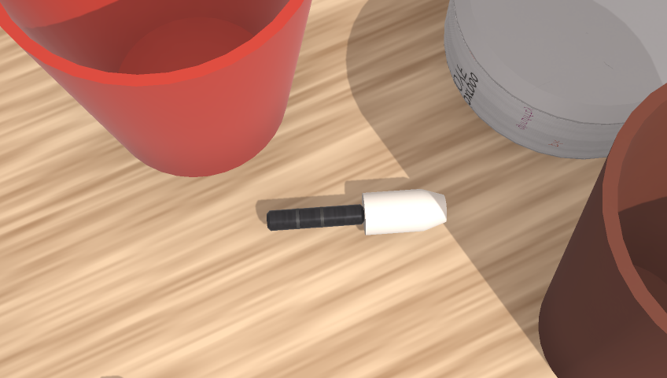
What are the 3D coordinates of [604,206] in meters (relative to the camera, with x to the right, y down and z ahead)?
(0.053, 0.003, 0.181)

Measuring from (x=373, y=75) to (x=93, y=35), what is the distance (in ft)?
0.301

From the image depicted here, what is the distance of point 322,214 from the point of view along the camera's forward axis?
28.4 cm

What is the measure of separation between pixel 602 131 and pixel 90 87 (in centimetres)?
15.0

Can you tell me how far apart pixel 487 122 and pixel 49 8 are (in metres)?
0.138

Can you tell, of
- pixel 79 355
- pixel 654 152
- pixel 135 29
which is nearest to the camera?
pixel 654 152

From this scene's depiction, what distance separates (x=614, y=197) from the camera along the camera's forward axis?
18.2 cm

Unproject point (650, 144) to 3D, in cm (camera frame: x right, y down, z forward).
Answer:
(7.2, -1.0, 21.1)

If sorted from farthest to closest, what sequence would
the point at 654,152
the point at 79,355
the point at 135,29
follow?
the point at 135,29
the point at 79,355
the point at 654,152

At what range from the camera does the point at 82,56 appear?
27.9 cm

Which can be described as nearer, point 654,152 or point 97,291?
point 654,152

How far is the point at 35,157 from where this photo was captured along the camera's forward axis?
0.301 metres

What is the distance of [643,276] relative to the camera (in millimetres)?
283

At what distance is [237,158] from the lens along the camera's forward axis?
290 mm

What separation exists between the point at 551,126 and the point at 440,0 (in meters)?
0.070

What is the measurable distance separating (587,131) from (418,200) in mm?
55

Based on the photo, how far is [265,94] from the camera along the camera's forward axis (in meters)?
0.251

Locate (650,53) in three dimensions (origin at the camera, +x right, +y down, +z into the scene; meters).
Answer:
(0.094, -0.040, 0.275)

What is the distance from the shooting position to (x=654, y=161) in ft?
0.732

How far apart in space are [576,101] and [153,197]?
0.134 meters

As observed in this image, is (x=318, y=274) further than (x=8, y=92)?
No

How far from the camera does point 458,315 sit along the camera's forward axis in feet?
0.928

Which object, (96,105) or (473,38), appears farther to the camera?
(473,38)
